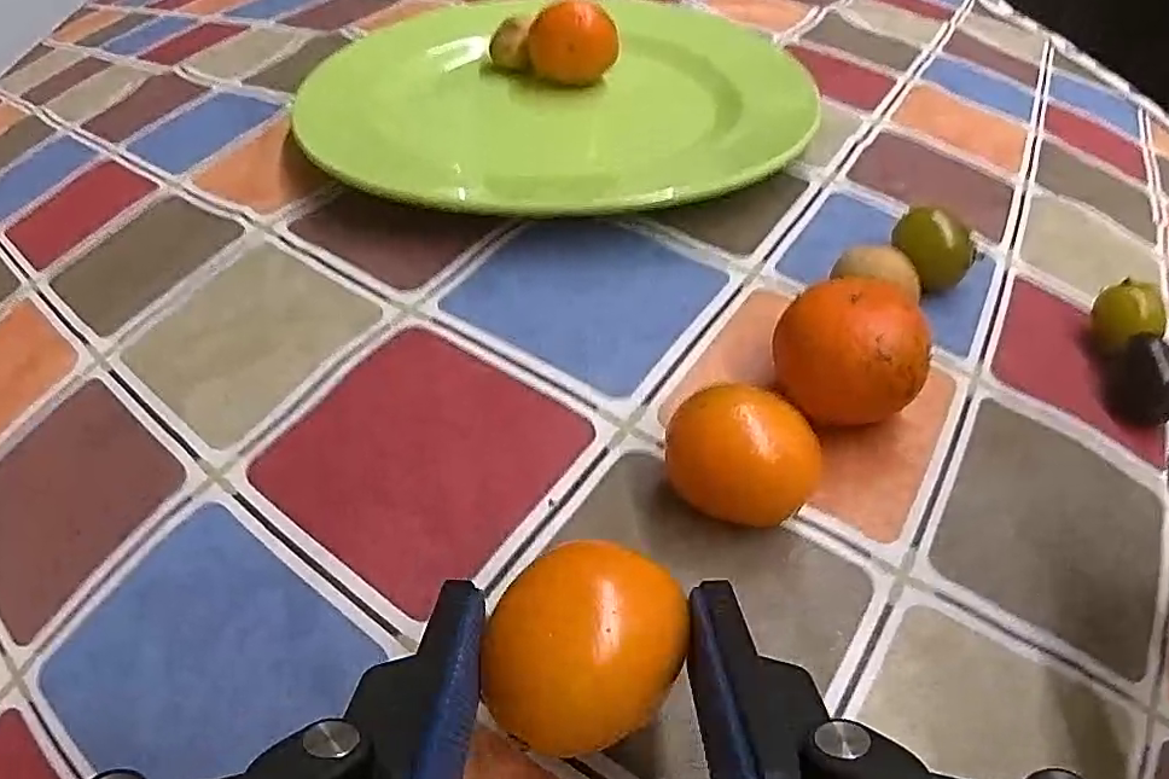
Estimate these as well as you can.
Is the horizontal gap from the tan fruit @ (884, 265) to the right edge bigger than half the image width?
no

In image coordinates where y increases downward, which object has the smaller y value: the small orange @ (582, 651) or the tan fruit @ (884, 265)?
the tan fruit

Would shifting the small orange @ (582, 651) to the right, in the camera's view, reduce its clearance from the tan fruit @ (884, 265)?
yes

Measuring distance in pixels from the image's bottom edge, which of the tan fruit @ (884, 265) or the small orange @ (582, 651) is farther?
the tan fruit

